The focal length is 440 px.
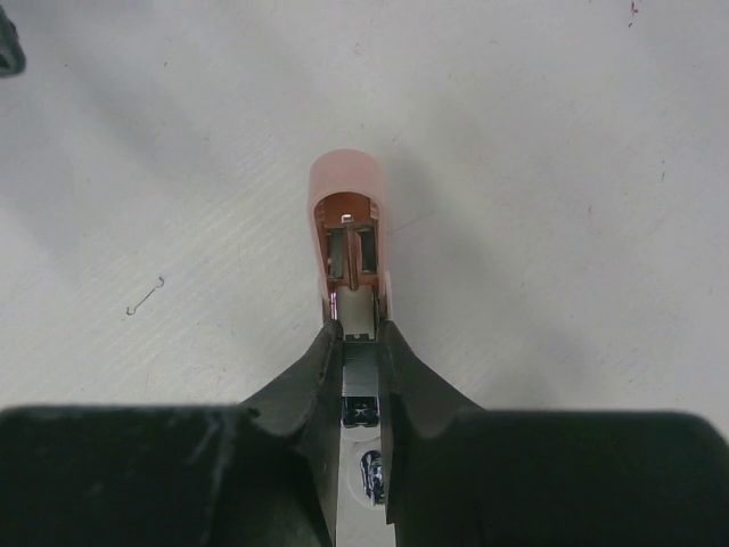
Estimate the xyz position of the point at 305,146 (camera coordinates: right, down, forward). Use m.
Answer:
(-0.026, -0.055, 0.187)

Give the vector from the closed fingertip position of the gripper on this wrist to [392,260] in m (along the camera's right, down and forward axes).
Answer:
(0.012, -0.024, 0.035)

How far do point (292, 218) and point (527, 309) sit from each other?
0.344ft

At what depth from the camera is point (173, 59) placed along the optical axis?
190 mm

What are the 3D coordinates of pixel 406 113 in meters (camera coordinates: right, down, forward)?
(0.017, -0.069, 0.188)

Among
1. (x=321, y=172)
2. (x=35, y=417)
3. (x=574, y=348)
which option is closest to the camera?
(x=35, y=417)

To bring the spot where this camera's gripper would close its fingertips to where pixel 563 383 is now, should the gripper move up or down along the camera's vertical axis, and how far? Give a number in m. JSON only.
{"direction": "down", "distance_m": 0.026}

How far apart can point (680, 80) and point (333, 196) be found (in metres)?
0.170

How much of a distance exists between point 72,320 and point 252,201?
0.297 feet

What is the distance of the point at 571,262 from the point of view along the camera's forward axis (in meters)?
0.184

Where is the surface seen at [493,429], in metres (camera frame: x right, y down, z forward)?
(0.009, 0.011, 0.033)

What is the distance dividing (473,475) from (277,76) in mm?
191

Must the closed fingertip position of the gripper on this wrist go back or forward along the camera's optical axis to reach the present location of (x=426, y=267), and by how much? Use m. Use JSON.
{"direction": "forward", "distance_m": 0.035}

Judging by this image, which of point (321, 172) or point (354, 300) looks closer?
point (321, 172)

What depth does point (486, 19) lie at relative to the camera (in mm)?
190

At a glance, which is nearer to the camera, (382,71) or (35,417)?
(35,417)

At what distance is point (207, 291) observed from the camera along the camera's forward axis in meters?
0.184

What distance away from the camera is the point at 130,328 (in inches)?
7.23

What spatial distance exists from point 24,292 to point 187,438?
201 millimetres

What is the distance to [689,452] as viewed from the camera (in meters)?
0.032

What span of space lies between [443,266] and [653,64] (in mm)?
126

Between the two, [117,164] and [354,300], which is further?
[117,164]

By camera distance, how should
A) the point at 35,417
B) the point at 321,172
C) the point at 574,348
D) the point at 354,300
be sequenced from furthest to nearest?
the point at 574,348, the point at 354,300, the point at 321,172, the point at 35,417

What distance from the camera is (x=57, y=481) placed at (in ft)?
0.100

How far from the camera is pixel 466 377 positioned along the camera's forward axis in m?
0.182

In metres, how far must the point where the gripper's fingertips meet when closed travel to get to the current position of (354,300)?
0.012

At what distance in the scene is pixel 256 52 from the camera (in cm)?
19.0
